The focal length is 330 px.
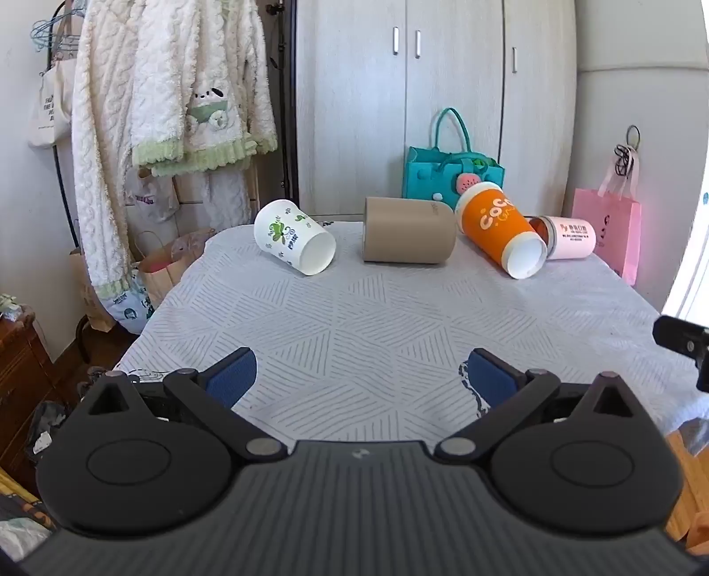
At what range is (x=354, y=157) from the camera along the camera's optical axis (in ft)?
3.36

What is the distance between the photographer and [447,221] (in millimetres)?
360

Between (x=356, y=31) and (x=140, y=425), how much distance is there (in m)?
1.10

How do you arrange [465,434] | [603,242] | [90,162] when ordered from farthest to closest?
[603,242] > [90,162] > [465,434]

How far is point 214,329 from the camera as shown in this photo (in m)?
0.27

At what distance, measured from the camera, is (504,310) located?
1.017 ft

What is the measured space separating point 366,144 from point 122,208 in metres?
0.77

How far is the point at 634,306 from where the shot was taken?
1.029 ft

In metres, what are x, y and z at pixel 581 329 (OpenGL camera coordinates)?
(0.228, -0.057, -0.279)

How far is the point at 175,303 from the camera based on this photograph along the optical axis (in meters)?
0.30

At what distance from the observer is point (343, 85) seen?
2.996 feet

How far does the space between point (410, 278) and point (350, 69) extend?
0.83 metres

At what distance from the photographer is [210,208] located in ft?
3.27

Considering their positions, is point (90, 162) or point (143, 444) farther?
point (90, 162)

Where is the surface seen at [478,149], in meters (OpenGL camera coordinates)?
(0.415, 0.431, -1.038)

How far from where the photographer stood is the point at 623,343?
0.25 meters

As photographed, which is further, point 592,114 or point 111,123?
point 592,114

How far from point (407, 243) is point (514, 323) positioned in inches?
5.72

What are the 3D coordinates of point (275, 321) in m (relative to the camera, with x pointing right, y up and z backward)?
(-0.074, -0.043, -0.289)

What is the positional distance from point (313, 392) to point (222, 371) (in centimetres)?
12.1

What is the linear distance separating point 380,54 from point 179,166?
68.7cm

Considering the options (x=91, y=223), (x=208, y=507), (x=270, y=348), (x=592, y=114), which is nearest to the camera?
(x=208, y=507)

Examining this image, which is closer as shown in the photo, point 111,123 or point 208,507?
point 208,507
